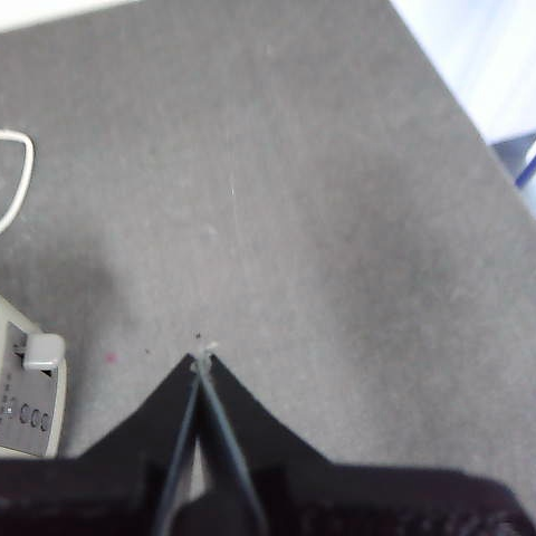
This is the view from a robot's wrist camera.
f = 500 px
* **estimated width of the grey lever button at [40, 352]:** 3 cm
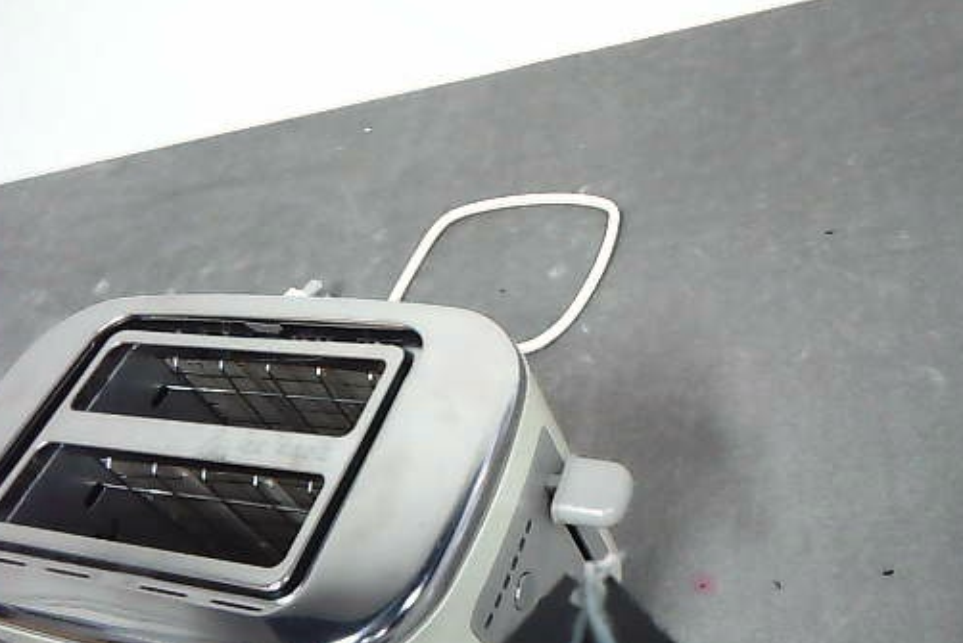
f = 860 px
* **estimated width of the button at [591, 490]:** 3 cm
